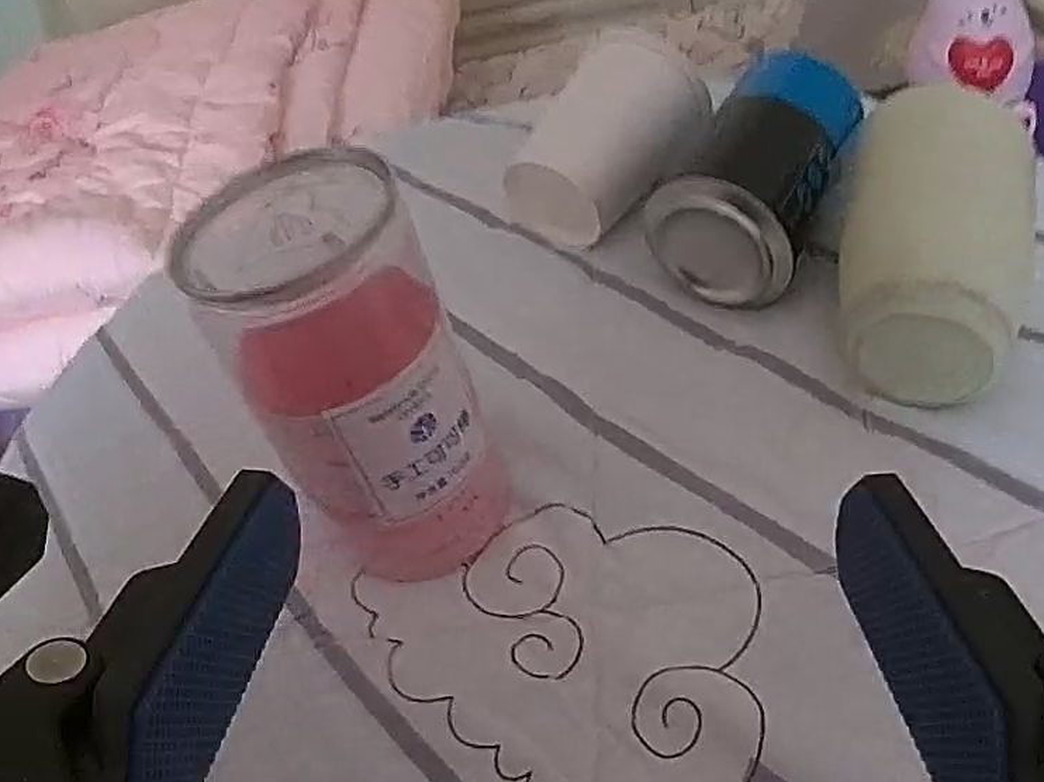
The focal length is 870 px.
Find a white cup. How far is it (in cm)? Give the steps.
Position in the image: (631, 114)
Edge pixels: (518, 222), (683, 57)
Apparent size = √((683 − 518)² + (222 − 57)²) = 233 px
True size ≈ 11.2 cm
Depth = focal length × true size / apparent size = 870 × 11.2 / 233 = 41.8 cm
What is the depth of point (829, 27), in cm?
126.8
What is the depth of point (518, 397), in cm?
33.5
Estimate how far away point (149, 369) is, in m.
0.395
